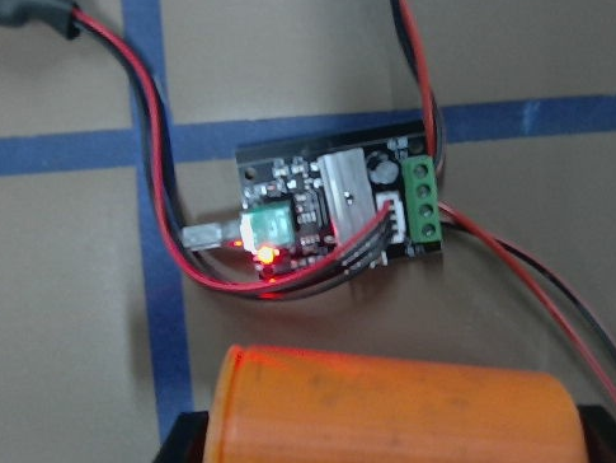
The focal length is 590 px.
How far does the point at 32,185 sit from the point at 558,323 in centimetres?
14.8

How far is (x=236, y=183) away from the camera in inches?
6.26

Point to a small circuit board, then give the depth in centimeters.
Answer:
(337, 216), 14.7 centimeters

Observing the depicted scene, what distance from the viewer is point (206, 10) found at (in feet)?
0.505

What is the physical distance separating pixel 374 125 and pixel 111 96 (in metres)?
0.070

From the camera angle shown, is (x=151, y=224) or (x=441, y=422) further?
(x=151, y=224)

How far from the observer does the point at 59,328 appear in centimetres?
16.5

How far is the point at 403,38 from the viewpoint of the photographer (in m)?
0.153

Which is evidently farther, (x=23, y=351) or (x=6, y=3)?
(x=23, y=351)

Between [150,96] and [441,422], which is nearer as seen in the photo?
[441,422]

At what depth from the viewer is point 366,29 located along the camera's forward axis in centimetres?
15.4

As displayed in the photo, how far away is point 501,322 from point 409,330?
26 mm

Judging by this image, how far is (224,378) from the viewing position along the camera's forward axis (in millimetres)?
116

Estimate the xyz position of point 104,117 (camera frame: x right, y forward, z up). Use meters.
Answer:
(-0.053, 0.157, 0.030)

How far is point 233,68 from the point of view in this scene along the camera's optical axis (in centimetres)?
15.6

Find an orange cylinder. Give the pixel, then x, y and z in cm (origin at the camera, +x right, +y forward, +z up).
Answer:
[394, 431], at (1.6, 10.8, -3.6)

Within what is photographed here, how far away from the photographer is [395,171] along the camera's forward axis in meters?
0.142

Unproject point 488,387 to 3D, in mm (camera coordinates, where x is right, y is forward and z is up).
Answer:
(36, 117, -31)

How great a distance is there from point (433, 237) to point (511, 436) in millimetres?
53
